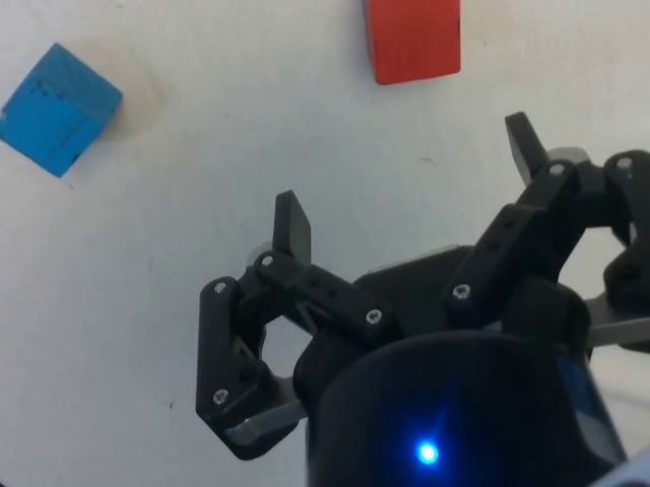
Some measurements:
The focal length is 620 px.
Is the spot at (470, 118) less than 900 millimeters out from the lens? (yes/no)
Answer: Yes
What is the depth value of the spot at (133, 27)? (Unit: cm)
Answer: It's 38.4 centimeters away.
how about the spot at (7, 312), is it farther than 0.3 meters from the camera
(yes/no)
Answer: Yes
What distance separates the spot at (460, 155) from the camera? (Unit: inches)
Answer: It's 17.7 inches away.
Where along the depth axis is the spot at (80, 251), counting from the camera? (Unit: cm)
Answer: 48.4 centimeters from the camera.
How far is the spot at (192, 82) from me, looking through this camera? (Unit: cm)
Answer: 40.6 centimeters from the camera.
